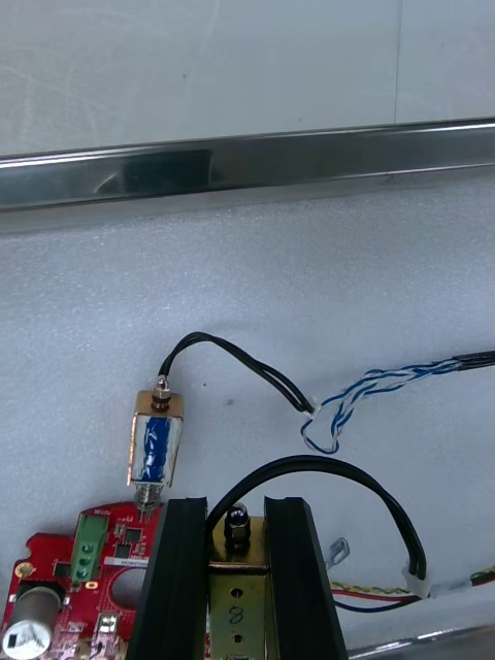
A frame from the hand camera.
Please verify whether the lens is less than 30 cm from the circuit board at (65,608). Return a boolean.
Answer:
True
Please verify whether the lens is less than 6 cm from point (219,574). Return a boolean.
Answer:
False
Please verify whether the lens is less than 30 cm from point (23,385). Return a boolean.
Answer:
True
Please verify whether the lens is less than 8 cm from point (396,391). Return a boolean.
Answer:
False
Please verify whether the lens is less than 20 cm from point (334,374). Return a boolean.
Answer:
True
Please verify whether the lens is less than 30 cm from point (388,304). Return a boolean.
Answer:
True
